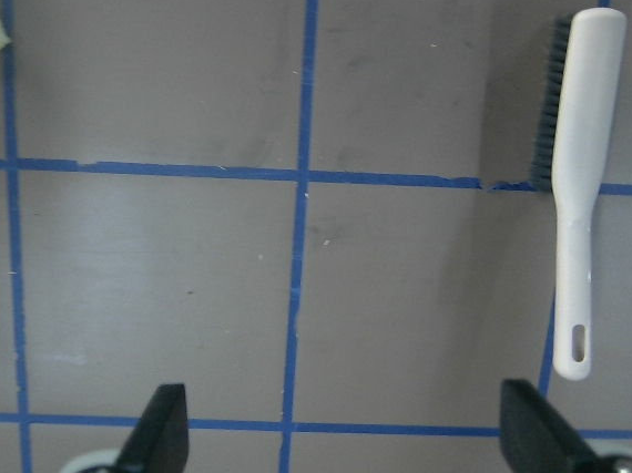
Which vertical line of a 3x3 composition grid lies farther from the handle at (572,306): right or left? left
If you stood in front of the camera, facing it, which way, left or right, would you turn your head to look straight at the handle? left
